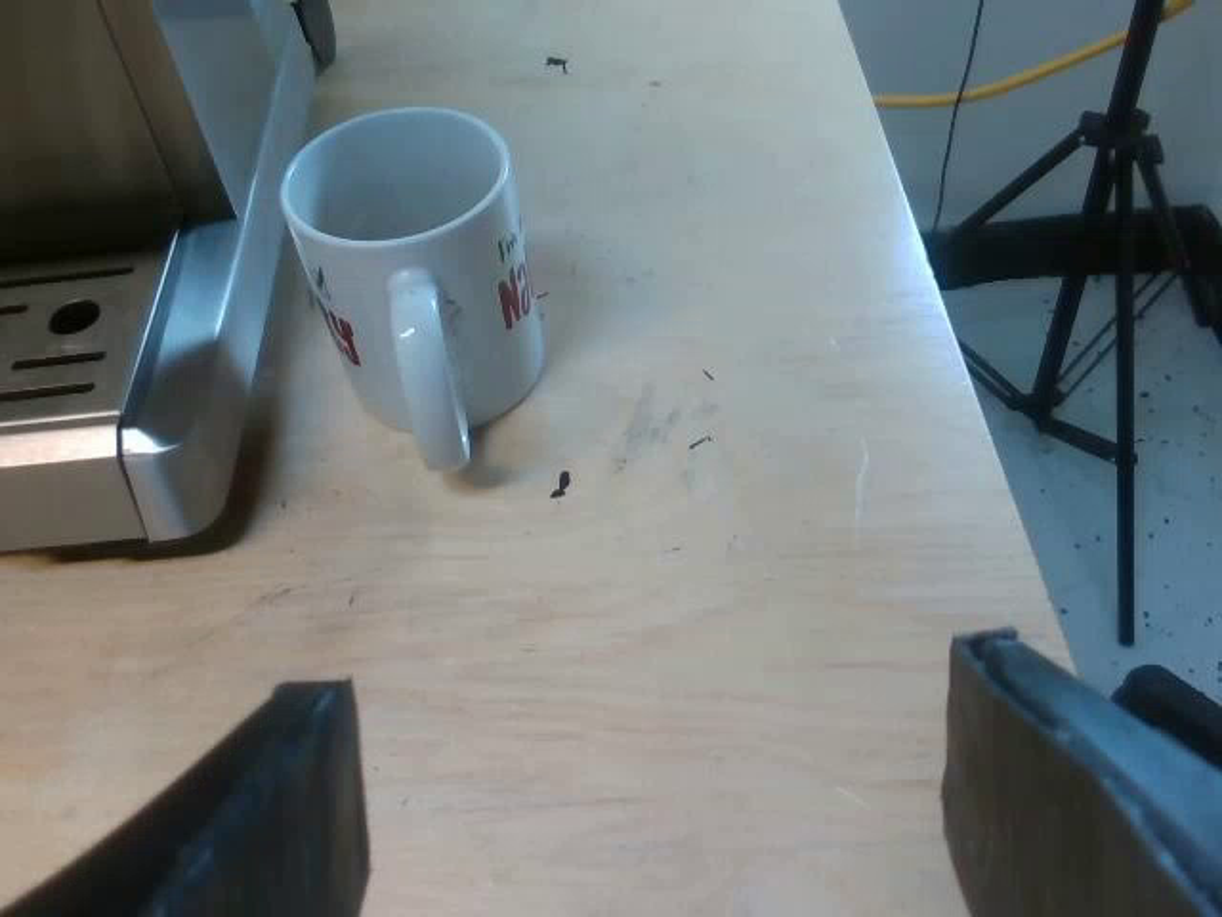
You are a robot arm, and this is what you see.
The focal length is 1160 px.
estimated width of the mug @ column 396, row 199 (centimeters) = 8
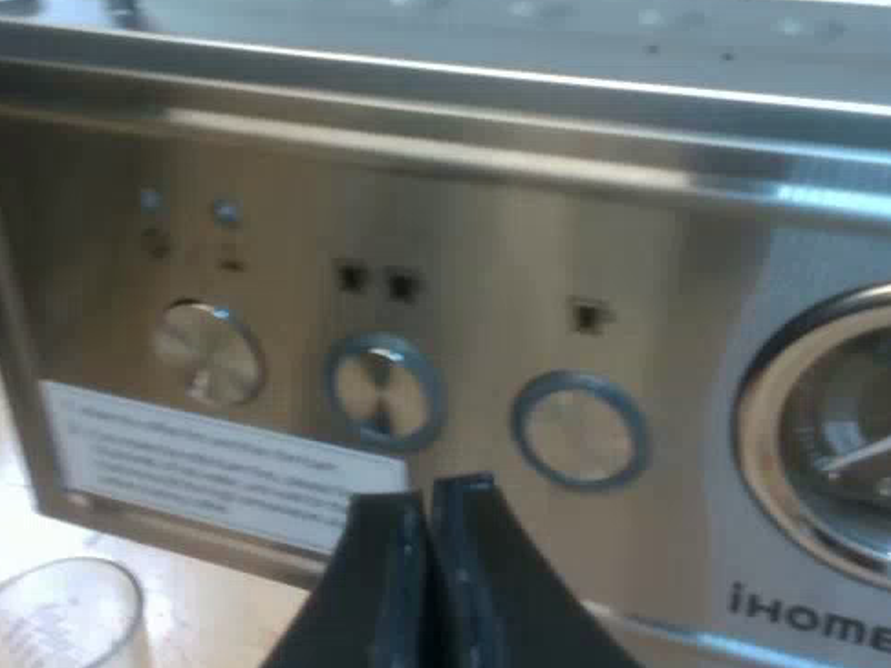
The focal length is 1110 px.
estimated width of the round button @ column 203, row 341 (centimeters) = 2
